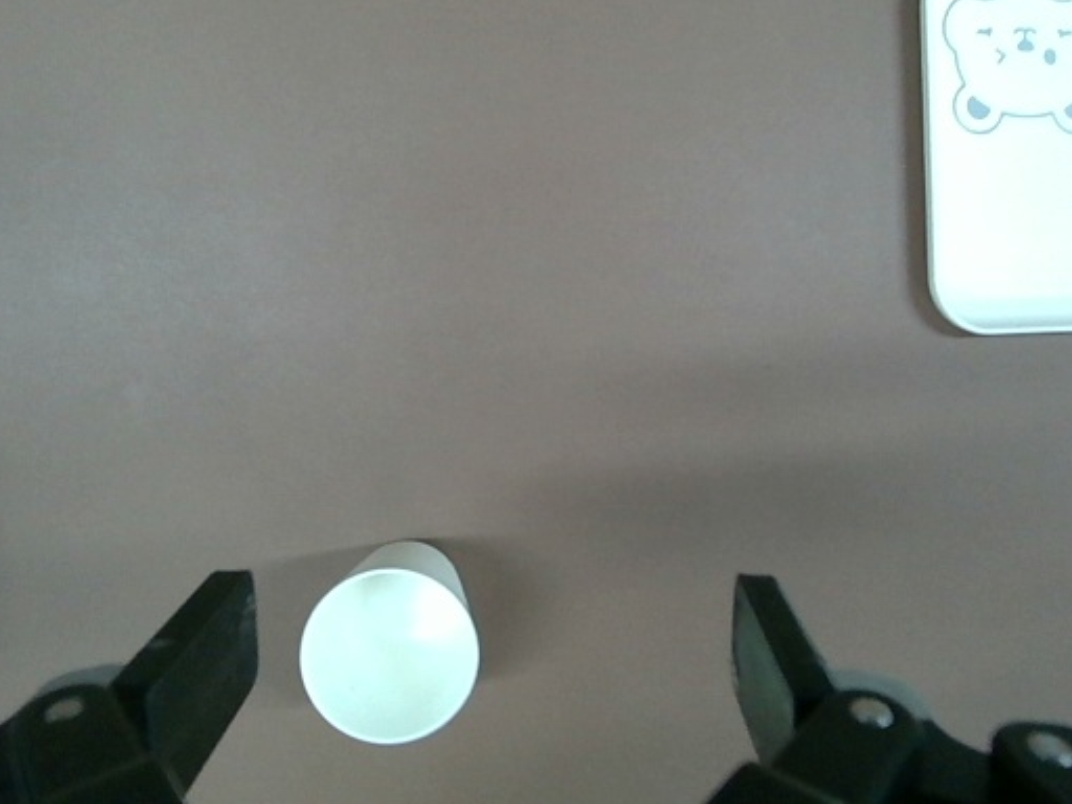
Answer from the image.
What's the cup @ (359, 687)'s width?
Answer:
around 7.5 cm
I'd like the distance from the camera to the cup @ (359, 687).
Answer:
around 33.6 cm
